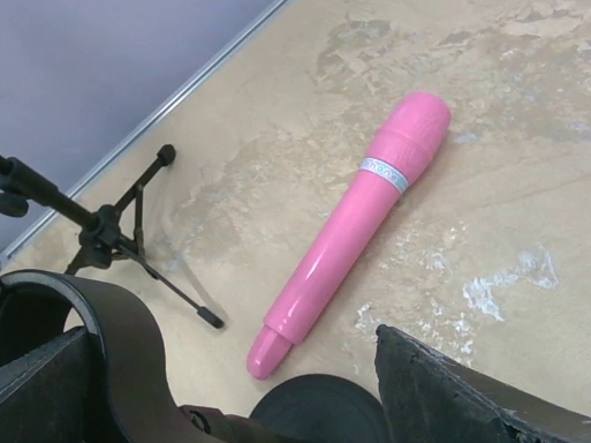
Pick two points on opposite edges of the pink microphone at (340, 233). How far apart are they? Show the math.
True size ~ 23.2 cm
Edge pixels: (246, 366), (438, 98)
Apparent size = sqrt((438 - 246)**2 + (366 - 98)**2) = 330 px
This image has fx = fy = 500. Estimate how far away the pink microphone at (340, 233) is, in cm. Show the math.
Distance = focal length * true size / apparent size = 500 * 23.2 / 330 = 35.2 cm
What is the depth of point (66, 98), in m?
0.524
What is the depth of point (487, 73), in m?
0.382
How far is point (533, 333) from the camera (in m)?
0.306
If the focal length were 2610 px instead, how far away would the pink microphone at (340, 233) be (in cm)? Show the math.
Distance = focal length * true size / apparent size = 2610 * 23.2 / 330 = 183.5 cm
